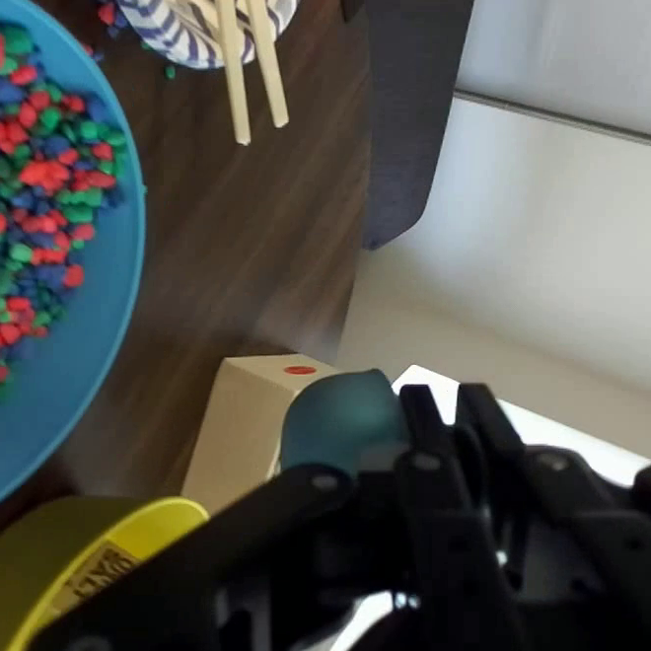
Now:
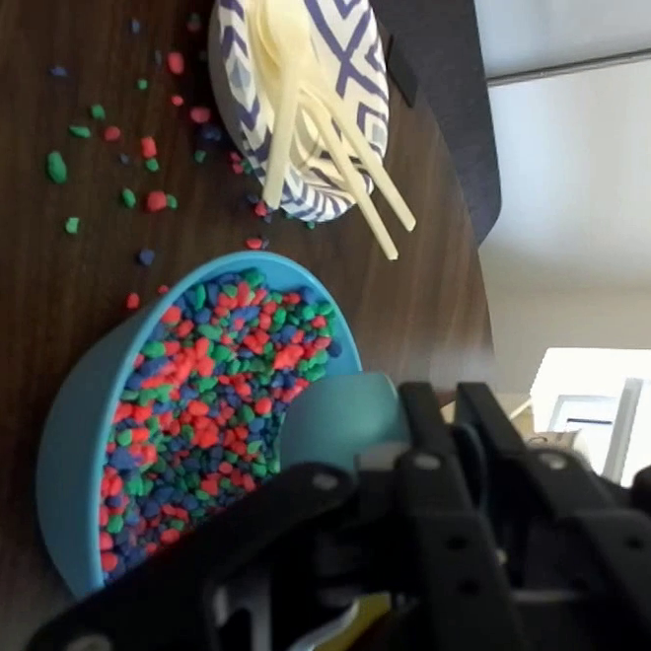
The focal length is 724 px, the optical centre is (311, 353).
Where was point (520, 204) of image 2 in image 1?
[440, 222]
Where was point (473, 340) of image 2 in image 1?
[322, 311]
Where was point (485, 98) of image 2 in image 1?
[447, 104]
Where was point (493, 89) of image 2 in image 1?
[457, 100]
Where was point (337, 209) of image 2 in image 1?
[195, 53]
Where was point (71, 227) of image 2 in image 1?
out of view
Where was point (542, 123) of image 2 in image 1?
[492, 153]
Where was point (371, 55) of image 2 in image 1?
out of view
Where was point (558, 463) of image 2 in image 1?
on the gripper
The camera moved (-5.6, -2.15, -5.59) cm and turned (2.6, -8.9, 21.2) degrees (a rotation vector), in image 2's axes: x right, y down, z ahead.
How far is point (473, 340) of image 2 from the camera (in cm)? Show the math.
In image 1: (322, 311)
Lens distortion: small
Corrected for the turn = (322, 311) rotated by (-2.6, 8.9, -21.2) degrees = (423, 321)
Parallax in x = 423 - 473 = -50 px
Pixels from centre = 423 - 311 = 112 px
Depth = (focal length · move right - pixels from centre · move ahead) / parallax = (724 · (-5.6) - 112 · (-5.59)) / (-50) = (-4054.4 - (-626.08)) / (-50) = -3428.32 / (-50) = 68.6 cm
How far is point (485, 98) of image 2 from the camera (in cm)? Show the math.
In image 1: (447, 104)
Lens distortion: small
Corrected for the turn = (447, 104) rotated by (-2.6, 8.9, -21.2) degrees = (465, 79)
Parallax in x = 465 - 485 = -20 px
Pixels from centre = 465 - 311 = 154 px
Depth = (focal length · move right - pixels from centre · move ahead) / parallax = (724 · (-5.6) - 154 · (-5.59)) / (-20) = (-4054.4 - (-860.86)) / (-20) = -3193.54 / (-20) = 159.7 cm
